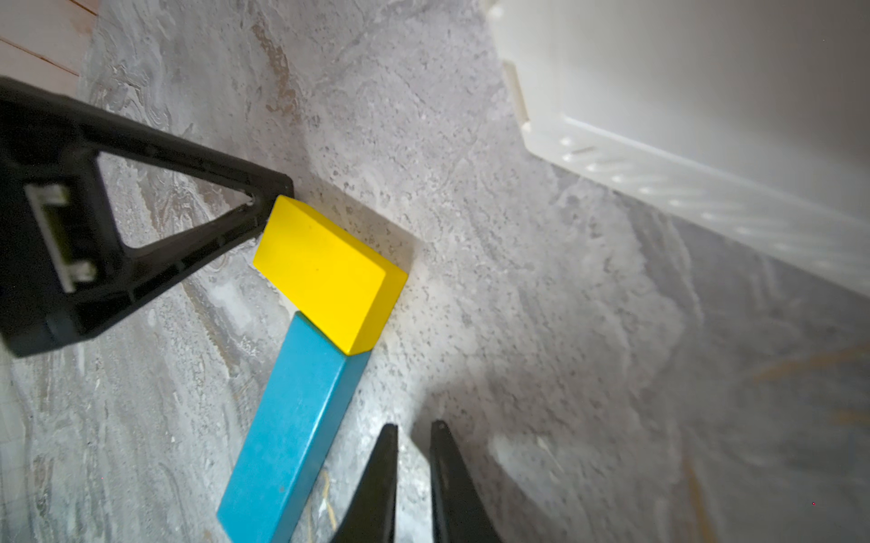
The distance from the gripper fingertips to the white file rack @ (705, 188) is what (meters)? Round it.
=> Approximately 0.10 m.
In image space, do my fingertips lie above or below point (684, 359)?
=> Below.
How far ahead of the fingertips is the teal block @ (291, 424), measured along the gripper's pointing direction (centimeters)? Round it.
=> Approximately 1 cm.
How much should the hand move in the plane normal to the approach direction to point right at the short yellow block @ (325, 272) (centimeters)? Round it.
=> Left by 3 cm, then up by 4 cm.
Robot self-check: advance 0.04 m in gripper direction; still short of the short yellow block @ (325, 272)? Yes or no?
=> No.
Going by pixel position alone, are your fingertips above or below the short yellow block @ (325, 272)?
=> Below.
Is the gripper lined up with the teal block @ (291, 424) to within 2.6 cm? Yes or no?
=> No.
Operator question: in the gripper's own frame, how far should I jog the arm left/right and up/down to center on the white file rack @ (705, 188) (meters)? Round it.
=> Right by 0.07 m, then up by 0.07 m.
